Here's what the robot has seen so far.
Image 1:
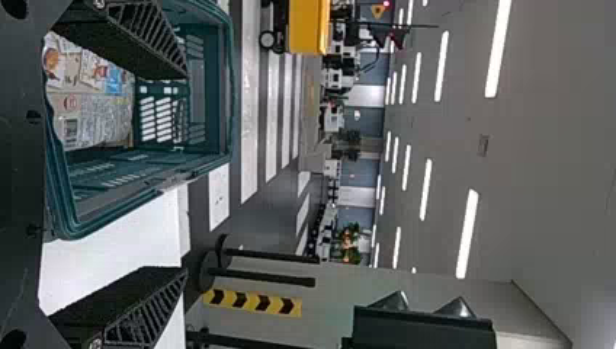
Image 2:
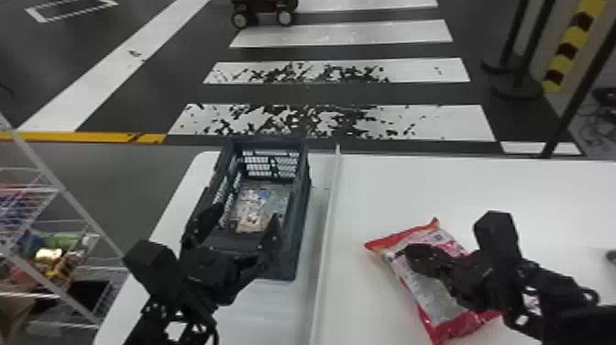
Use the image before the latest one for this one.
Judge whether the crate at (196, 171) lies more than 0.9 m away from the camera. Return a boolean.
false
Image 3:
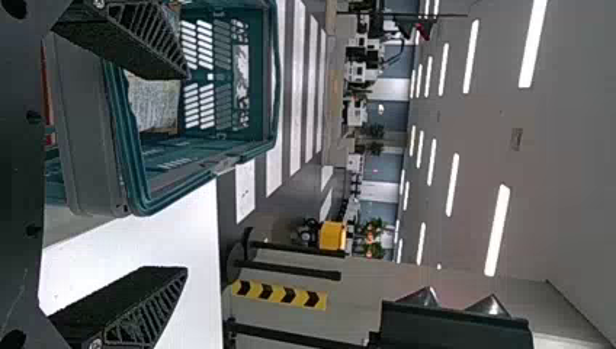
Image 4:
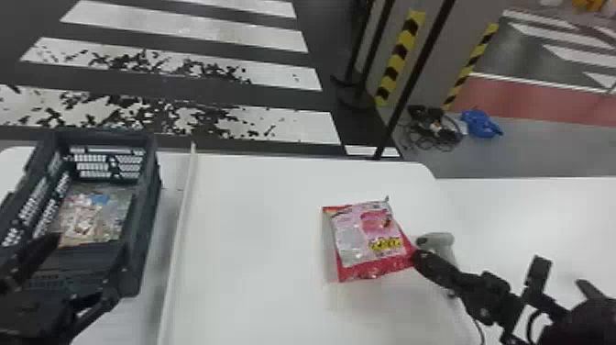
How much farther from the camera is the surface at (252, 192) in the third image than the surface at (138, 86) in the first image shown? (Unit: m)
2.42 m
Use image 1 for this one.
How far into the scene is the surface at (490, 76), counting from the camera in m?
3.73 m
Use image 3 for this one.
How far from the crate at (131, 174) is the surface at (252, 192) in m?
2.73 m
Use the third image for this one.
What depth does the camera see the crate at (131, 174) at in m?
0.19 m
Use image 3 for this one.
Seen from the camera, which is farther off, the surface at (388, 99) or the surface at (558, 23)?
the surface at (388, 99)
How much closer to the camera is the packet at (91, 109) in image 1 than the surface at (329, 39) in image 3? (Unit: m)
5.80 m
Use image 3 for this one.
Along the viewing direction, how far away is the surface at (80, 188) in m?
0.19 m
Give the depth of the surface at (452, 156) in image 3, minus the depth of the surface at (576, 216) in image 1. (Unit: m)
4.20 m
